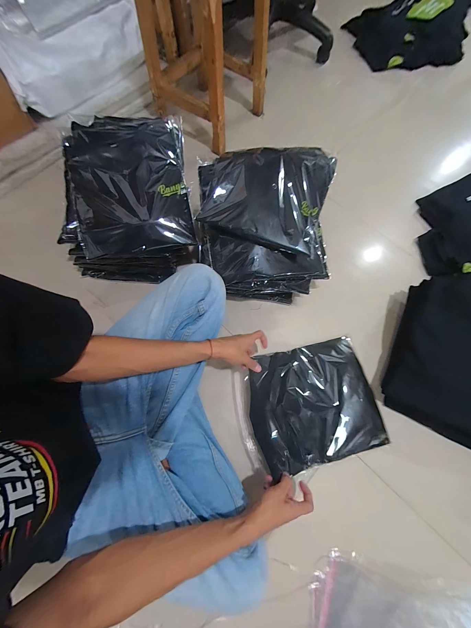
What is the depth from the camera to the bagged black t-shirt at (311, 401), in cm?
57.0
